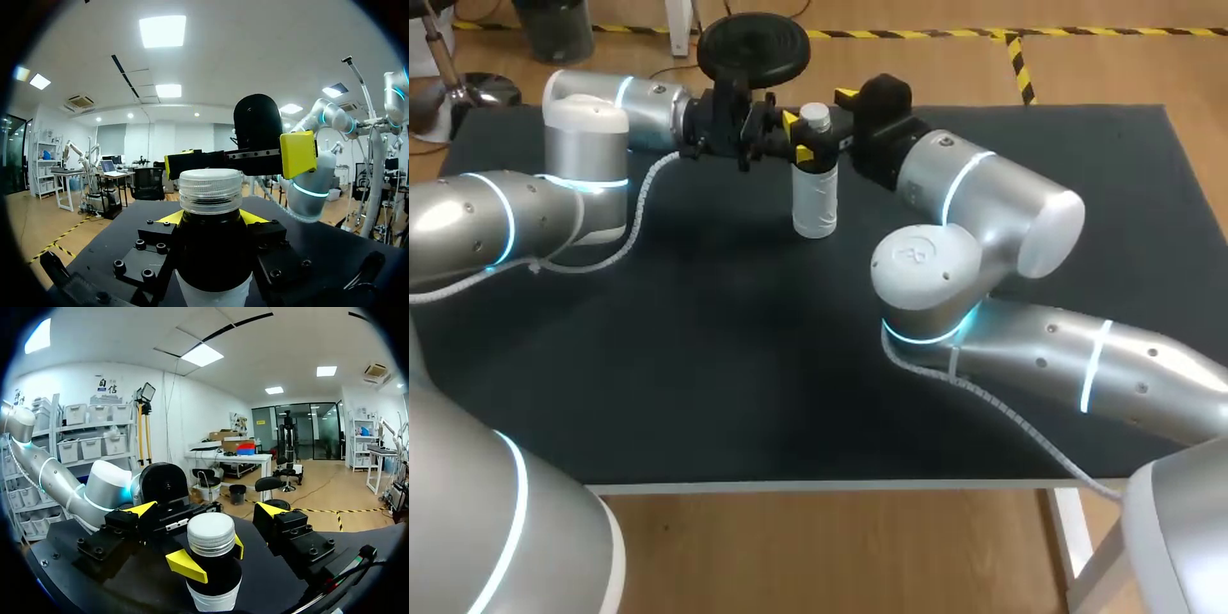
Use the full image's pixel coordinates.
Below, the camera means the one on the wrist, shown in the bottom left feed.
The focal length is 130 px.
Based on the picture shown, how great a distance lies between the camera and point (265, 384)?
304.3 centimetres

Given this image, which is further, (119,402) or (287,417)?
(287,417)

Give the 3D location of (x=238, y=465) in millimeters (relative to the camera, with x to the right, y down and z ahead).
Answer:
(691, 101, 3009)

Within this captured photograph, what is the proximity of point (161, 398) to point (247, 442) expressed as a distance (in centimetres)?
199.6

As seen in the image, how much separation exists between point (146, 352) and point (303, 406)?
483.2 centimetres

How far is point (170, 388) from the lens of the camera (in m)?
2.33

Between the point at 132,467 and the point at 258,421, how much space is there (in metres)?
4.64

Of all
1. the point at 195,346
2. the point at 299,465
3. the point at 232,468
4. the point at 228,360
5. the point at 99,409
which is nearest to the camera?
the point at 99,409

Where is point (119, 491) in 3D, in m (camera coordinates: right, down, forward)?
(-0.191, 0.064, 0.239)

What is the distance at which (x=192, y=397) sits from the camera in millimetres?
2760

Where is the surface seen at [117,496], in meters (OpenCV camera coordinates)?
(-0.198, 0.078, 0.237)

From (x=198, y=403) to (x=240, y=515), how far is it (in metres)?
2.46

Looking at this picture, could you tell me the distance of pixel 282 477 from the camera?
2.60 m

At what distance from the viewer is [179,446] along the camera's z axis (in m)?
2.58

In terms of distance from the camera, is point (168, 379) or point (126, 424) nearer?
point (126, 424)

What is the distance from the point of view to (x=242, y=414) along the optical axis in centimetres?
431.7

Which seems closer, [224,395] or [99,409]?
[99,409]

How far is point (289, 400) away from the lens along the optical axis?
3855mm

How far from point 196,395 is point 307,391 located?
351.1 centimetres

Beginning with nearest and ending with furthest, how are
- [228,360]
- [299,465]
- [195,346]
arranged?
[195,346], [228,360], [299,465]

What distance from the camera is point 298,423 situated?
12.635ft

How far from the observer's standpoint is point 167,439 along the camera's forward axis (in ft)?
7.79

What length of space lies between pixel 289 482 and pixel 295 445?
808 mm
